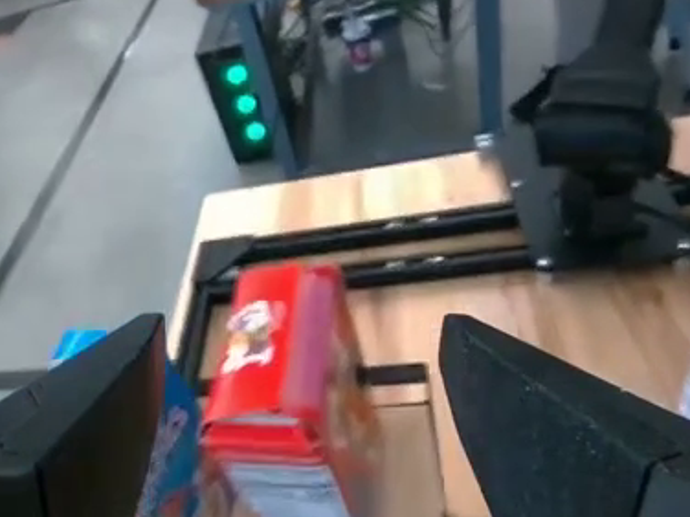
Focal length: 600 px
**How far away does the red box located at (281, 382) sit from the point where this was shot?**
0.19 m

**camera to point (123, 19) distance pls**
3.80 m

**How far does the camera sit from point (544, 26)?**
2.44 m

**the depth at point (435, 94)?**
2.22 m

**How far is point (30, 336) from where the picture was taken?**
1.83 m

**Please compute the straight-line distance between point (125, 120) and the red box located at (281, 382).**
2.89 m

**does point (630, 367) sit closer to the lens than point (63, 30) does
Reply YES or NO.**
YES

